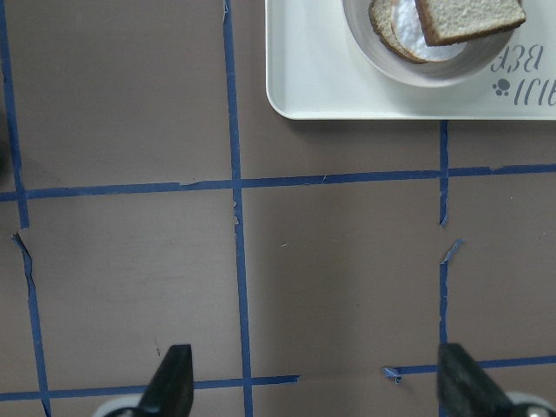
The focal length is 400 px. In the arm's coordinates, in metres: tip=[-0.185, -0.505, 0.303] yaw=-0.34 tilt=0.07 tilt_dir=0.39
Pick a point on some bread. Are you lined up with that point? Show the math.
Bread: at (468, 15)
Where the gripper would land: (279, 243)
Gap right in the image ≈ 0.192 m
Gap up in the image ≈ 0.233 m
Image right, in the arm's axes = (cos(yaw), sin(yaw)) = (cos(-0.34), sin(-0.34)) = (0.943, -0.333)
Image up, in the arm's axes = (-sin(yaw), cos(yaw)) = (0.333, 0.943)
Move = gap right · image right + gap up · image up = 0.192 · (0.943, -0.333) + 0.233 · (0.333, 0.943) = (0.259, 0.156) m
Target = tip + move = (-0.185, -0.505) + (0.259, 0.156) = (0.074, -0.349) m
Length of the move = √(0.259² + 0.156²) = 0.302 m
Lined up (within 0.02 m)? 0.302 ≥ 0.02, so no
